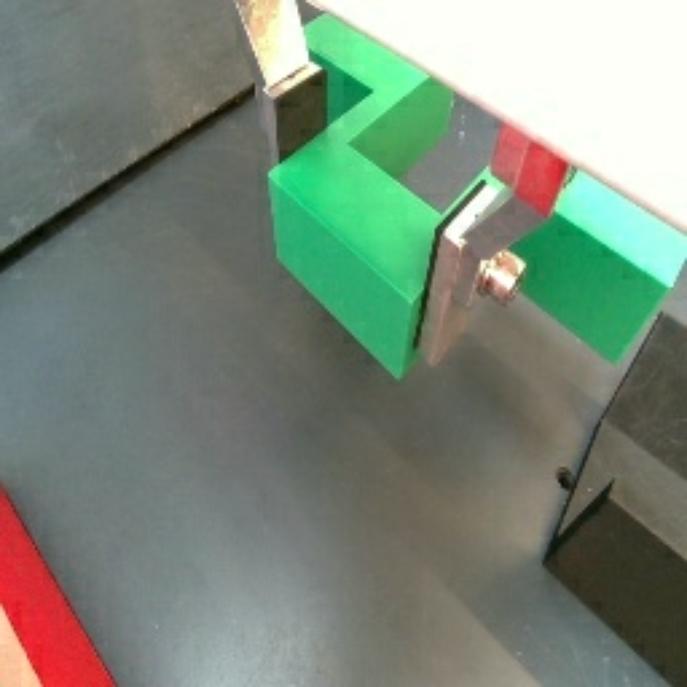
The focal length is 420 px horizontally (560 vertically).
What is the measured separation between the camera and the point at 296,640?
0.475ft

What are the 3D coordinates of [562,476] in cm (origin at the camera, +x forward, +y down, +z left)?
(17.6, 4.1, -9.5)

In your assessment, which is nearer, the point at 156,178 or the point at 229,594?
the point at 229,594

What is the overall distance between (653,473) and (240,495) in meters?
0.17

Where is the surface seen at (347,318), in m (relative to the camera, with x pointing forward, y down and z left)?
(0.155, -0.008, -0.004)

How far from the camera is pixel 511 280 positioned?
116mm

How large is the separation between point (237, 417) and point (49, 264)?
5.30 inches

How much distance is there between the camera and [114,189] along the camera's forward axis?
260mm

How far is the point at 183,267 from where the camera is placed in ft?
0.75

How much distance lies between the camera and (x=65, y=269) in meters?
0.23

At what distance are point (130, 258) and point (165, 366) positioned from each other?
64mm

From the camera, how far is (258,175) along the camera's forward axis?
0.27 m

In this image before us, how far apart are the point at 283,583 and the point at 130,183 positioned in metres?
0.21

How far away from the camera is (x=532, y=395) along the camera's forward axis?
0.631 feet

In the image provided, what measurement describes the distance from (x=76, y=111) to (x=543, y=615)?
0.30 meters

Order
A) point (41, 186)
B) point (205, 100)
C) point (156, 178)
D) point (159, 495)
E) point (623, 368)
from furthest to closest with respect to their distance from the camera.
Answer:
point (205, 100) → point (156, 178) → point (41, 186) → point (623, 368) → point (159, 495)

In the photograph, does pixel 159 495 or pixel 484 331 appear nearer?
pixel 159 495

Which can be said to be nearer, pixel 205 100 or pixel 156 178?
pixel 156 178

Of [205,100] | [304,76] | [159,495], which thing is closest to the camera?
[304,76]

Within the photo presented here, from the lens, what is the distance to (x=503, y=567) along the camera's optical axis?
0.16m

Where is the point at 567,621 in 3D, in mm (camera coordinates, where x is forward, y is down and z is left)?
(148, 74, -83)

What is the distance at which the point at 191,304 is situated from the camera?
216mm

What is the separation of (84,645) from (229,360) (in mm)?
99
